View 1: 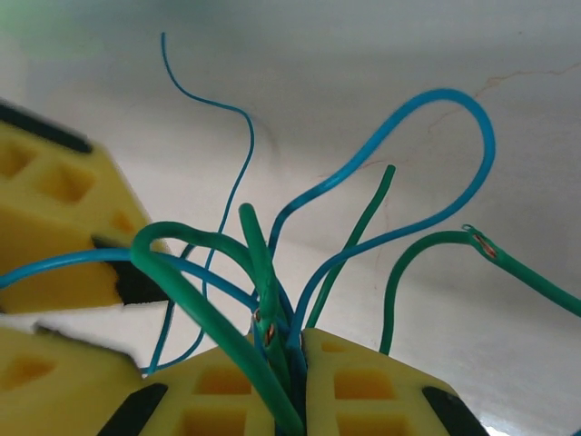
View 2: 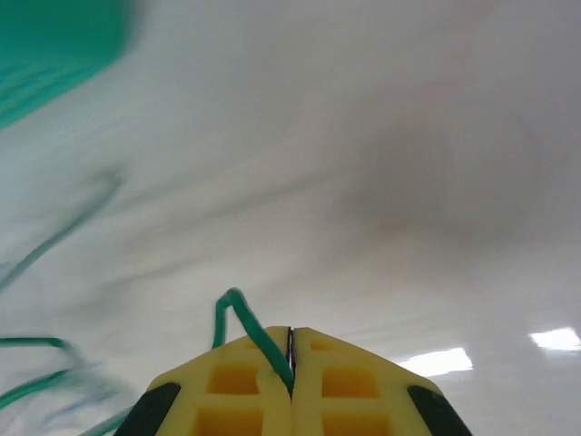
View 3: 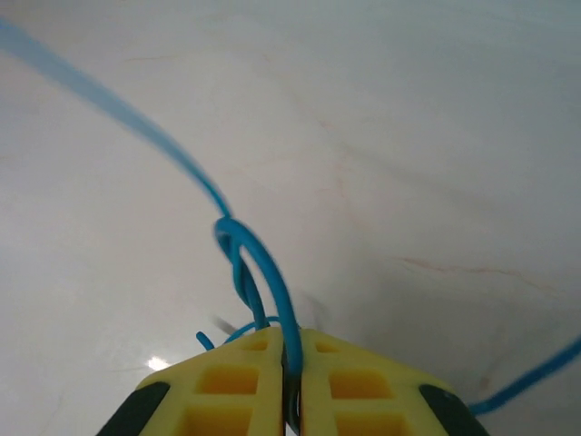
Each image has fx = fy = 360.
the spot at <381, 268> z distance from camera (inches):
5
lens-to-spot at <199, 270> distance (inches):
6
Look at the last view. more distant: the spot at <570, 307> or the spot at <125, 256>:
spot at <125, 256>
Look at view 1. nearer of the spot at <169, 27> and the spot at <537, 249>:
spot at <537, 249>
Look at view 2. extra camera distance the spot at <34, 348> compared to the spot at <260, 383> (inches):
5
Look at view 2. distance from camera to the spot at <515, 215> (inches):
4
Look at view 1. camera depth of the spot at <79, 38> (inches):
12
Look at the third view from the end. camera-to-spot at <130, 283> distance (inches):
3
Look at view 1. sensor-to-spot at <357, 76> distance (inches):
7
